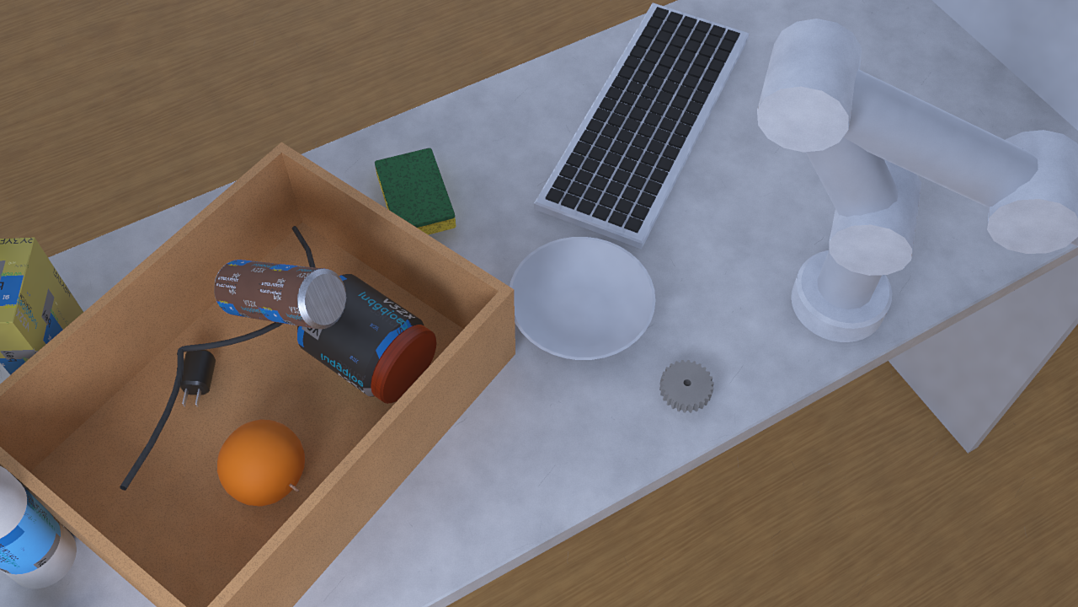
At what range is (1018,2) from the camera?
1.269 meters

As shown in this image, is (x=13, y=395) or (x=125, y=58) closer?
(x=13, y=395)

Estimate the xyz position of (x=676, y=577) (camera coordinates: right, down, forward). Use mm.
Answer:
(211, 418, 1640)

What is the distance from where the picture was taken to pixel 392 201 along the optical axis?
3.863 ft

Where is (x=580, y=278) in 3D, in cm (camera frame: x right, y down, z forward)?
(4.5, -2.7, 114.7)

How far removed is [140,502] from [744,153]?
0.753 m

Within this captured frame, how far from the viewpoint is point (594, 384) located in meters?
1.083

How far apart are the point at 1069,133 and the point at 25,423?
3.863 feet

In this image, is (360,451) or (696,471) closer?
(360,451)

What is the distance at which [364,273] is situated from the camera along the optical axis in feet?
3.777

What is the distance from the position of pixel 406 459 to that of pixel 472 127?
1.462 feet

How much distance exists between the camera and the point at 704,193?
1217mm

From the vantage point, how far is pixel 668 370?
3.531ft

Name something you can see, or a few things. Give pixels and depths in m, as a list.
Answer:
- jar (372,343): 0.980 m
- keyboard (643,126): 1.249 m

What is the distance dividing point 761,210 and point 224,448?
63.0 cm

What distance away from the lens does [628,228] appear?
3.835ft

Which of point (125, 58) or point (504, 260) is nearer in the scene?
point (504, 260)

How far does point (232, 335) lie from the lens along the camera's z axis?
1109 mm
